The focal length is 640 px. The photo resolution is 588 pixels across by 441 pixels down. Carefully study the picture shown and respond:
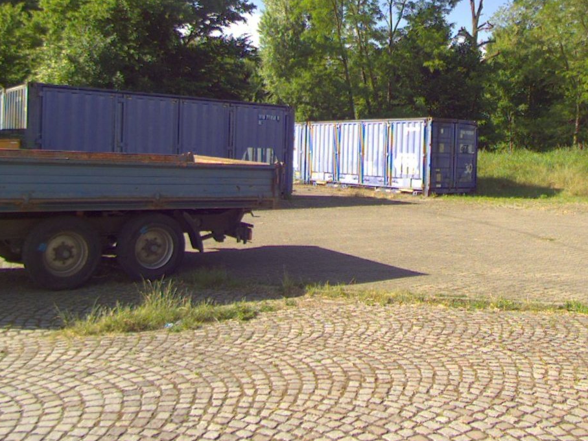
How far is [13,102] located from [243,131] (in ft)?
18.5

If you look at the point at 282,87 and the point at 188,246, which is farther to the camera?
the point at 282,87

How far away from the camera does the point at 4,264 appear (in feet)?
25.9

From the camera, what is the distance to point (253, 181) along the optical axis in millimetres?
8071

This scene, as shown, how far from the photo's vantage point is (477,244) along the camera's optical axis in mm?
10337

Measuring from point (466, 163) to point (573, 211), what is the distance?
7528 millimetres

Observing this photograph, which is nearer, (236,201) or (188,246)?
(236,201)

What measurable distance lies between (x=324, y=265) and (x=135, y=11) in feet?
89.7

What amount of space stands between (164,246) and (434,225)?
20.4ft

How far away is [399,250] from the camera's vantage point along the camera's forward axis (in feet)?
31.1

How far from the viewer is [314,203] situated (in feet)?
51.4

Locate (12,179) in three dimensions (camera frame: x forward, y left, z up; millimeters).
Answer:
(6474, 2761, 400)

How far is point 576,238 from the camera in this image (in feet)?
36.7

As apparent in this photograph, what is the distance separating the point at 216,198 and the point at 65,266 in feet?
6.01

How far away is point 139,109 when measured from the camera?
15620 millimetres

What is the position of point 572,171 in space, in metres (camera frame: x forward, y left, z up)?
(22.74, -10.21, 1.71)

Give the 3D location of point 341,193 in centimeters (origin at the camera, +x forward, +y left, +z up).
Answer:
(1867, -140, 77)

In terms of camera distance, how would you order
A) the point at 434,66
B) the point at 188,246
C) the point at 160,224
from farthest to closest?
1. the point at 434,66
2. the point at 188,246
3. the point at 160,224

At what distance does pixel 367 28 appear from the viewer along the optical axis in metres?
36.5

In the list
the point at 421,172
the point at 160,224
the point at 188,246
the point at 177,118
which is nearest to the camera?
the point at 160,224

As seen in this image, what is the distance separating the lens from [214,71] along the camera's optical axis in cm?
3461

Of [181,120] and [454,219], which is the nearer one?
[454,219]

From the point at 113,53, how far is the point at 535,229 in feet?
73.7
